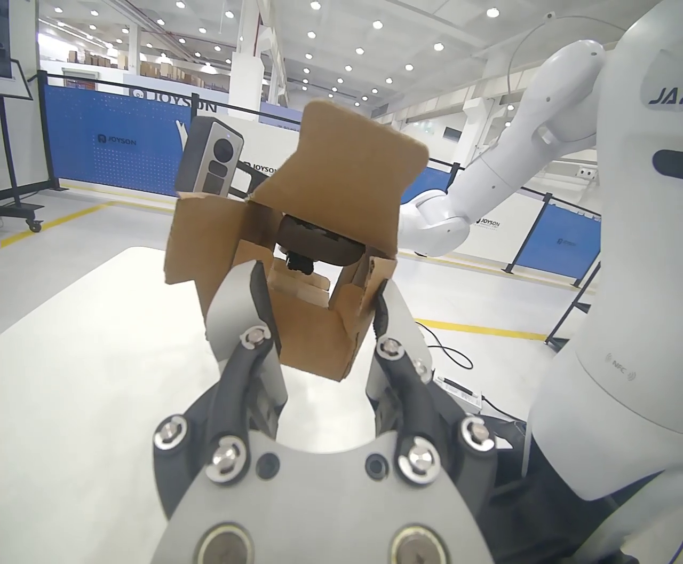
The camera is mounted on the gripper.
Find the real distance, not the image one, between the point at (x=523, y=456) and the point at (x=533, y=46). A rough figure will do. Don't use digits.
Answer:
five hundred eighty-three centimetres
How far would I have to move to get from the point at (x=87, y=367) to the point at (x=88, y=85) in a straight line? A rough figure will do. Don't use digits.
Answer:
four hundred twenty-three centimetres
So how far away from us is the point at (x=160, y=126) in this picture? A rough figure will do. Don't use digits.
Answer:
two hundred forty-six centimetres
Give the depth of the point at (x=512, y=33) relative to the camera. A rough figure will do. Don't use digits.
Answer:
three hundred fifty-nine centimetres
